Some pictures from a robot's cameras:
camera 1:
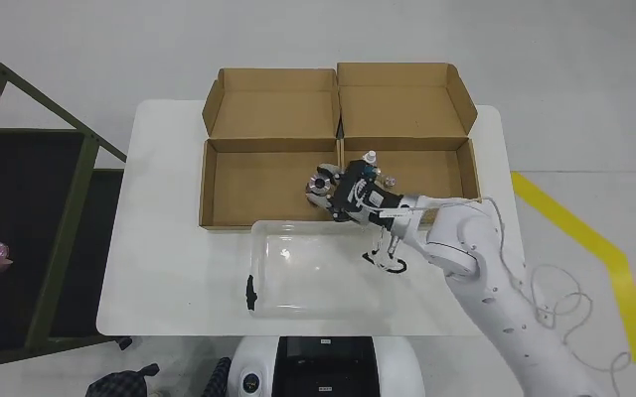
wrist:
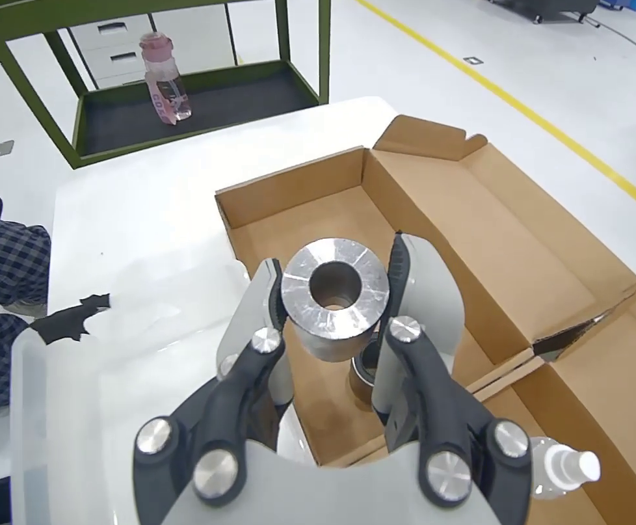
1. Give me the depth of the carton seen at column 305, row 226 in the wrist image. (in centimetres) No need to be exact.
43 centimeters
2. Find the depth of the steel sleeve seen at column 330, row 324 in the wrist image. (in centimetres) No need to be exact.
11 centimeters
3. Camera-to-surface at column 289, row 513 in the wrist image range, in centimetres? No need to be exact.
5 centimeters
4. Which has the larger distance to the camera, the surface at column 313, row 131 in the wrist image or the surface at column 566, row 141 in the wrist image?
the surface at column 566, row 141 in the wrist image
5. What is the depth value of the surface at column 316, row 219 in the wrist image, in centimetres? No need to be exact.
43 centimeters
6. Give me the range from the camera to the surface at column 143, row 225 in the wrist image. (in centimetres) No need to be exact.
45 centimeters
